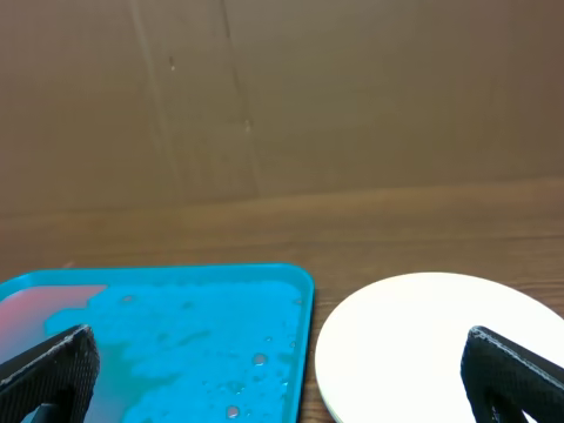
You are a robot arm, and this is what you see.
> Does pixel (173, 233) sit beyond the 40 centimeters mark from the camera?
Yes.
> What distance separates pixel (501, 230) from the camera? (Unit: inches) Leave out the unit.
17.8
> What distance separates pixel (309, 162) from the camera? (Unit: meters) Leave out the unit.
0.615
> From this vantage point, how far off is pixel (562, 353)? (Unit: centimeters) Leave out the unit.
26.0
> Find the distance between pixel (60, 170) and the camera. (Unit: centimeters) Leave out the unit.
70.0
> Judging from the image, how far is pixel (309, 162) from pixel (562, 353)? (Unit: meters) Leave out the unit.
0.423
